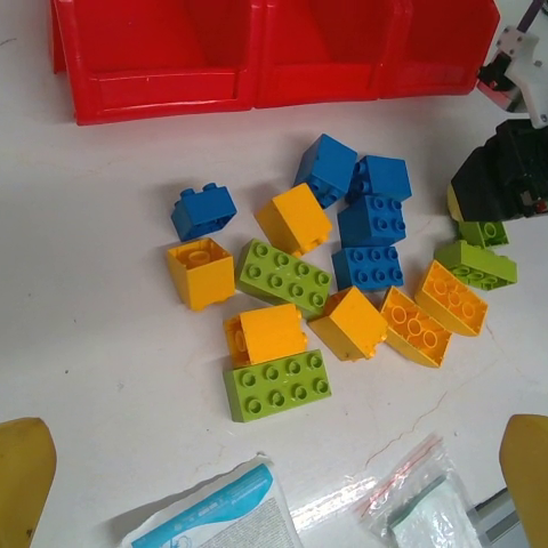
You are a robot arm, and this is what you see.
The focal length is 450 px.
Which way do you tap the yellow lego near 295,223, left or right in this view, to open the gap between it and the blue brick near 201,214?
right

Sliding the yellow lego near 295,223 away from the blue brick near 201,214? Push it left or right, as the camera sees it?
right

